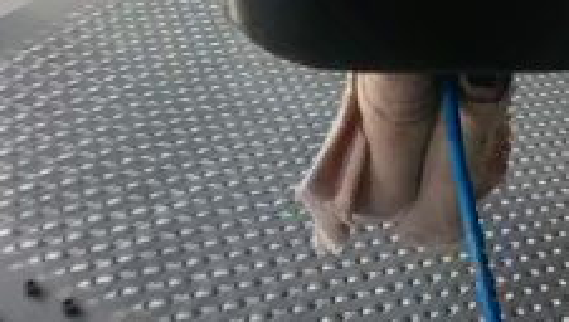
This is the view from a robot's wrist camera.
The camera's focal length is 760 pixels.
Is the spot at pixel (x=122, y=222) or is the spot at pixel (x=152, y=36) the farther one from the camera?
The spot at pixel (x=152, y=36).
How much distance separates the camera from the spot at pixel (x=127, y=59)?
70.6 centimetres.
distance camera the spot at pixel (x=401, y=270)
52.3 centimetres.
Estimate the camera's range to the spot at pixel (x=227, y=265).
51.9 centimetres.
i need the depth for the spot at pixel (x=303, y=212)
56.2 centimetres.
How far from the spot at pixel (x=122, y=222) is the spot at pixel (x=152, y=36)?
24.9 centimetres.
